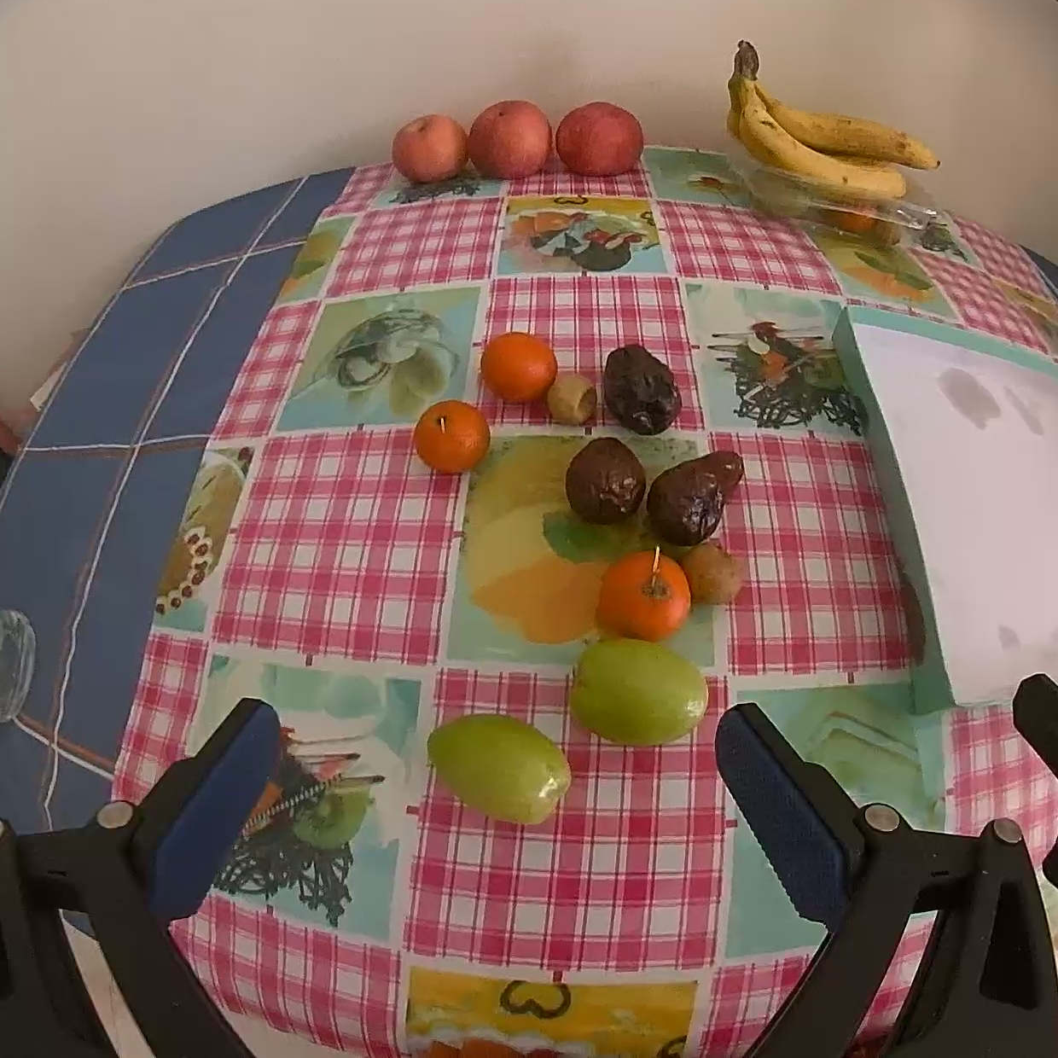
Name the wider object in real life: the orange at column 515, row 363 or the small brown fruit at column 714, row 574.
orange
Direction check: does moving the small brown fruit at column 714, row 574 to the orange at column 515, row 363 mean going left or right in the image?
left
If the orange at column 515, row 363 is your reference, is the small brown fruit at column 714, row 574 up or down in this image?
down
